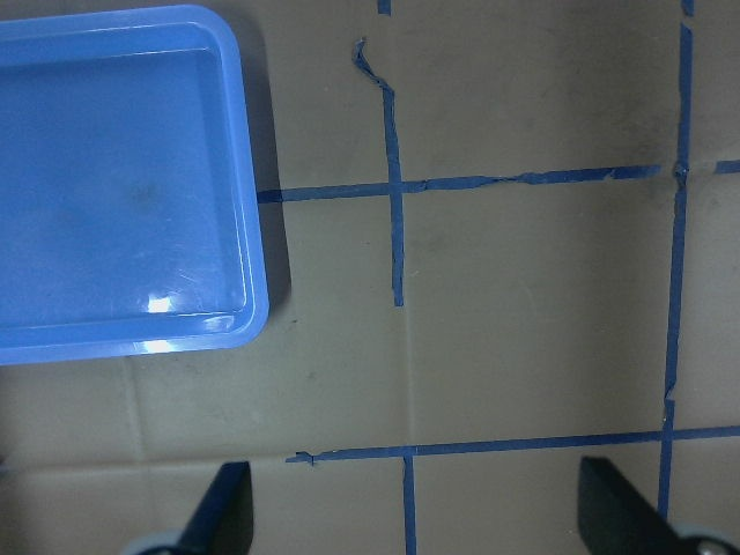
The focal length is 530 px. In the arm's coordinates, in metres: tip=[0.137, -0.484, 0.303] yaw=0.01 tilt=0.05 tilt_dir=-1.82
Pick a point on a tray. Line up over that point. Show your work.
Tray: at (238, 211)
Going straight down, the gripper lands at: (391, 295)
Gap right in the picture ≈ -0.124 m
Gap up in the picture ≈ 0.075 m
Picture right, in the arm's axes = (cos(yaw), sin(yaw)) = (cos(0.01), sin(0.01)) = (1.000, 0.010)
Picture up, in the arm's axes = (-sin(yaw), cos(yaw)) = (-0.010, 1.000)
Move = gap right × picture right + gap up × picture up = -0.124 × (1.000, 0.010) + 0.075 × (-0.010, 1.000) = (-0.125, 0.074) m
Goal = tip + move = (0.137, -0.484) + (-0.125, 0.074) = (0.012, -0.410) m
Length of the move = √((-0.125)² + 0.074²) = 0.145 m
Lined up already (within 0.02 m)? 0.145 ≥ 0.02, so no
